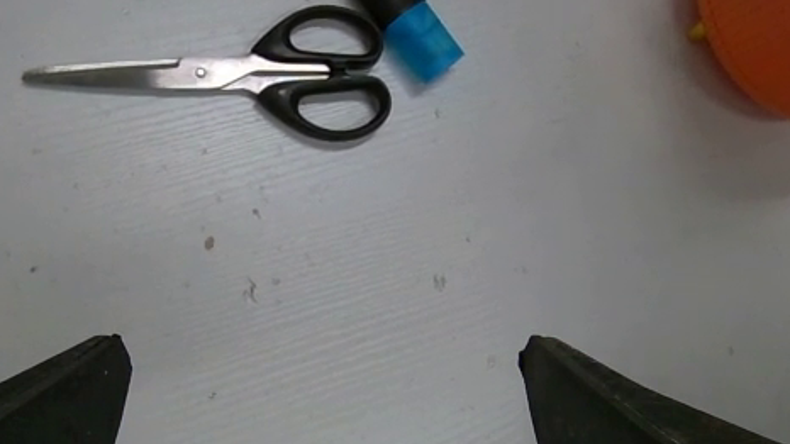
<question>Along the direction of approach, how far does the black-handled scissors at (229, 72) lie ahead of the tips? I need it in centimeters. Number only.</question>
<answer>17.5</answer>
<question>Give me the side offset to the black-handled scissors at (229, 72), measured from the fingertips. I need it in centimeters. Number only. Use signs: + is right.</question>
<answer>-4.7</answer>
